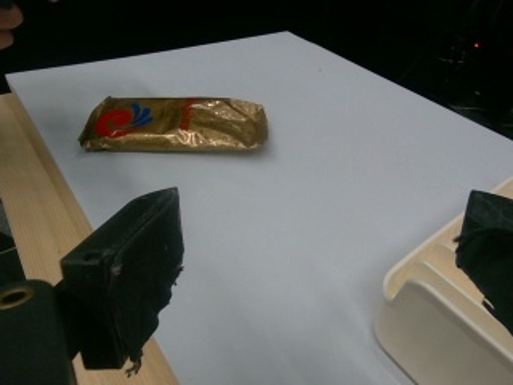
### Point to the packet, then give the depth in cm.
column 178, row 124, 37.6 cm

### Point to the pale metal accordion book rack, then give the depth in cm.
This photo doesn't show any pale metal accordion book rack.

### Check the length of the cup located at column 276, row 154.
I can't spot any cup.

